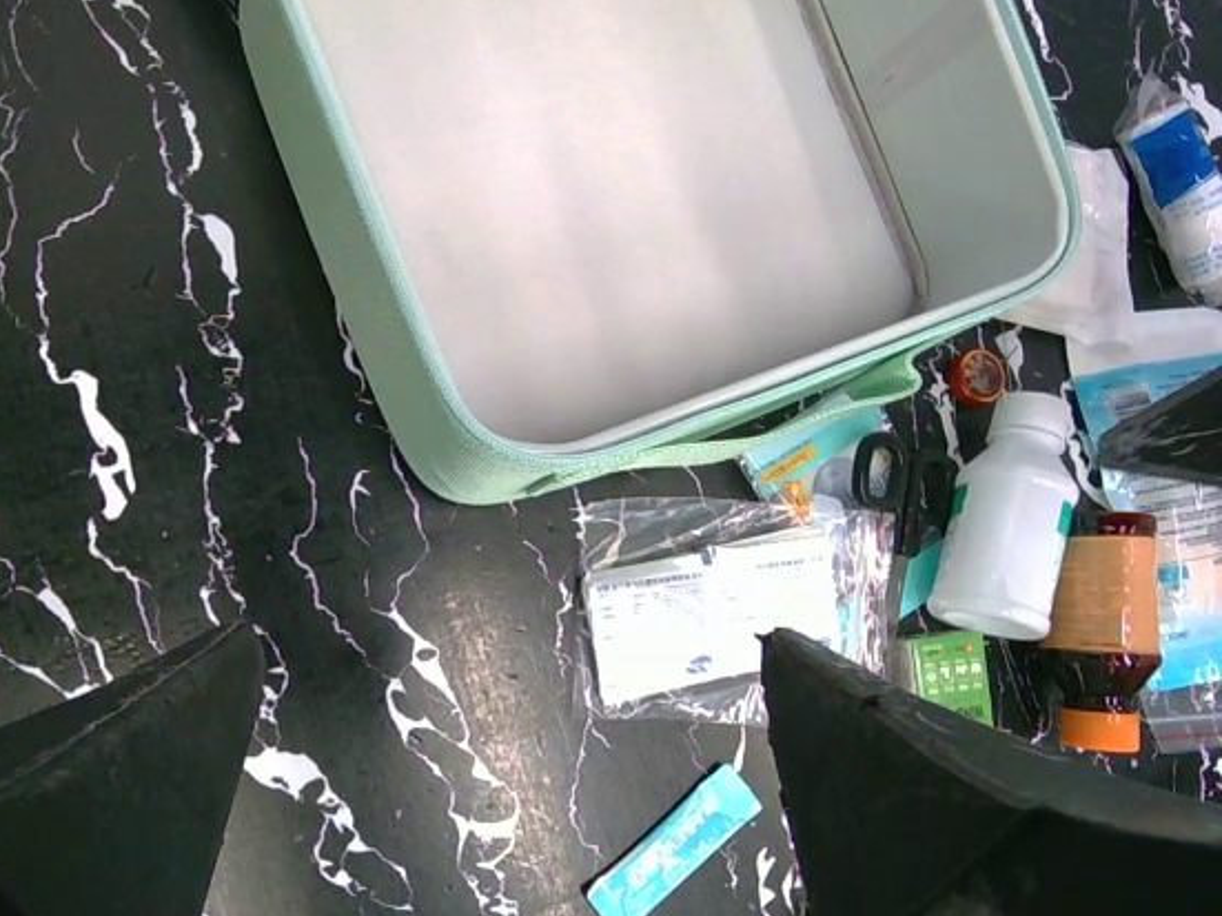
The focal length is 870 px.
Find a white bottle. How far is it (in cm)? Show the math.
Position in the image: (1003, 557)
Edge pixels: (984, 633), (1037, 393)
Span in the image = √((1037 − 984)² + (633 − 393)²) = 246 px
Actual span ≈ 10.2 cm
Distance = focal length × actual span ÷ span in the image = 870 × 10.2 ÷ 246 = 36.1 cm
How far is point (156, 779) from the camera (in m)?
0.107
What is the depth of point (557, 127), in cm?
34.2
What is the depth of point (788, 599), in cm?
33.9
